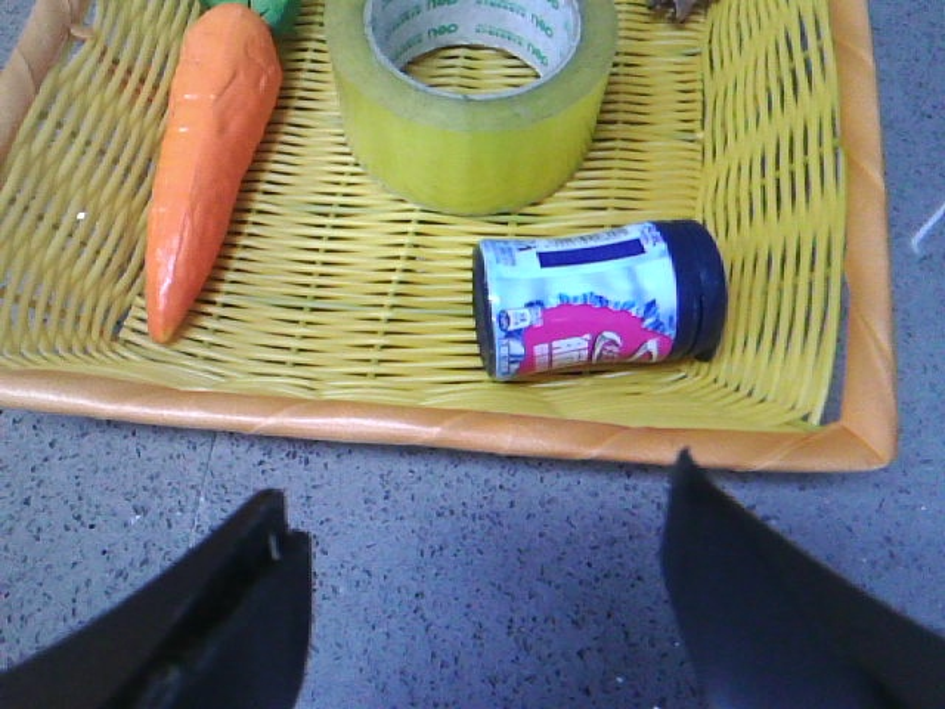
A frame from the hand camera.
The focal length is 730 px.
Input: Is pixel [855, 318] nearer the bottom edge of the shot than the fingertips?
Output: No.
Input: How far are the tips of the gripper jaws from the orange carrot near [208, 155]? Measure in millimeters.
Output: Something like 214 millimeters.
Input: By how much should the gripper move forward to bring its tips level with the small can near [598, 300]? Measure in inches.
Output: I'd say 4.7 inches.
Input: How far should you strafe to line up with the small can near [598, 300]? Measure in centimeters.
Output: Just about 3.7 centimeters right.
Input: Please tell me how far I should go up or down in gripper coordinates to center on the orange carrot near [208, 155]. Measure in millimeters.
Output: Move 38 millimeters up.
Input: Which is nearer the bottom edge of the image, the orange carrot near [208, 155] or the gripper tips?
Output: The gripper tips are nearer the bottom of the image than the orange carrot near [208, 155].
